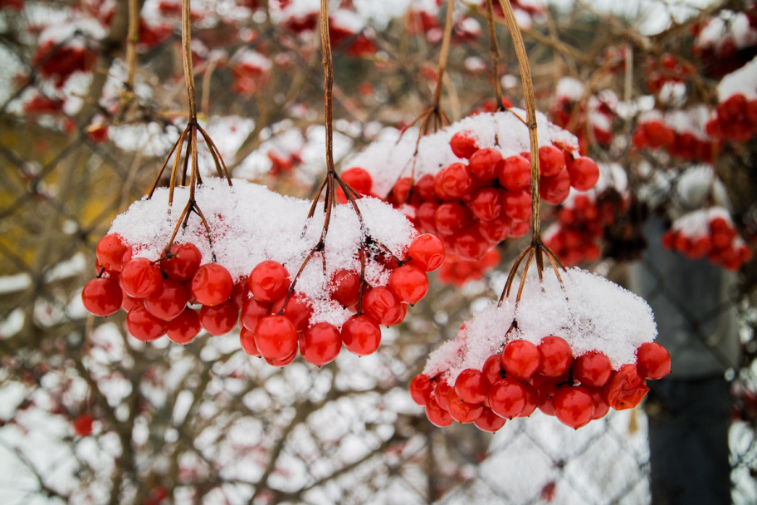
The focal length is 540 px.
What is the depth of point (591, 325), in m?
0.129
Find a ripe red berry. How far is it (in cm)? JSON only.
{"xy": [275, 337], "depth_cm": 11.2}
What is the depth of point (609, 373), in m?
0.123
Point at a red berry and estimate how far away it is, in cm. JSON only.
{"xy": [625, 388], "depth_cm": 12.6}
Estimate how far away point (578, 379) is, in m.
0.124
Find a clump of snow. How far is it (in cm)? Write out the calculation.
Location: (268, 235)
Edges: (119, 215), (405, 252)
Apparent span = sqrt((405 - 119)^2 + (252 - 215)^2) = 288 px
Real span ≈ 6.8 cm
Distance from the camera = focal length * real span / apparent span = 540 * 6.8 / 288 = 12.8 cm
